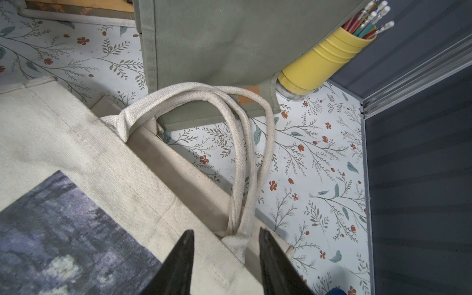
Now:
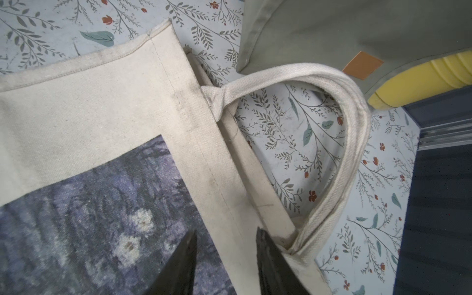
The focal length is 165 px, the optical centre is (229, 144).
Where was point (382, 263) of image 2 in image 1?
[352, 226]
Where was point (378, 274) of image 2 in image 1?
[350, 237]
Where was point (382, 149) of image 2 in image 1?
[328, 127]
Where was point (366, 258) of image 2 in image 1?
[335, 225]
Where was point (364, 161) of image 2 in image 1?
[315, 142]
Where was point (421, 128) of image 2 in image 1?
[363, 99]
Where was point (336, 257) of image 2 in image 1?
[307, 232]
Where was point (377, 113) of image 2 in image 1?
[316, 98]
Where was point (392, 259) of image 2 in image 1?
[361, 219]
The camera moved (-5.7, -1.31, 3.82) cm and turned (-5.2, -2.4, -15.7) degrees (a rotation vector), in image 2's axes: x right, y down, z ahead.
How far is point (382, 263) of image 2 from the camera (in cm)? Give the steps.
In image 1: (352, 226)
Lens distortion: small, but non-square pixels can throw off triangulation
Depth by eye ≈ 27.8 cm
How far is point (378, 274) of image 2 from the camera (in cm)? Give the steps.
In image 1: (350, 237)
Lens distortion: small, but non-square pixels can throw off triangulation
Depth by eye ≈ 27.1 cm
